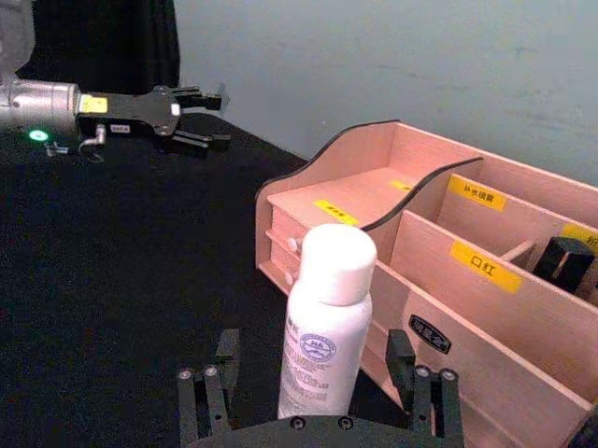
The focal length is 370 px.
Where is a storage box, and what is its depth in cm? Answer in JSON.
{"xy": [448, 252], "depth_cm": 26.9}
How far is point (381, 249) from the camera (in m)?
0.302
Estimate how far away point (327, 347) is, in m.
0.178
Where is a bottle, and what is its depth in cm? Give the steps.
Position in the image: (327, 317)
Edges: (286, 319), (368, 326)
Apparent span = sqrt((368 - 286)^2 + (326 - 319)^2) = 82 px
Actual span ≈ 4.1 cm
Depth = focal length * actual span / apparent span = 370 * 4.1 / 82 = 18.5 cm
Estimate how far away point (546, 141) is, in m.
0.378
